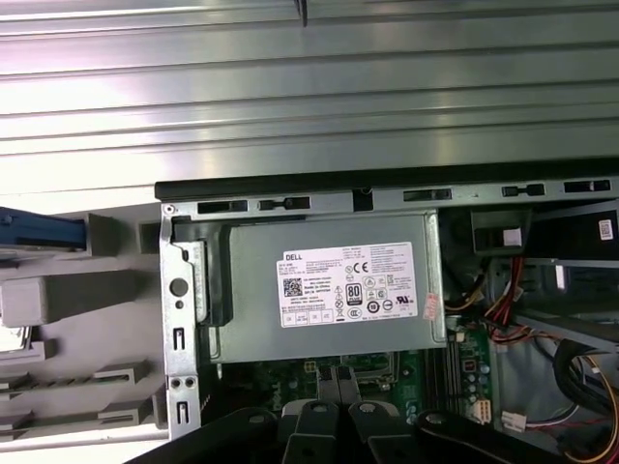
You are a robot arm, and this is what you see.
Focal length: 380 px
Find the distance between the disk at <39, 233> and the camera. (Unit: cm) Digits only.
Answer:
27.2
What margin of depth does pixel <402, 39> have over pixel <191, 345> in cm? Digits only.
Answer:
18.7
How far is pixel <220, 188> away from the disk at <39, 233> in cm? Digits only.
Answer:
16.2
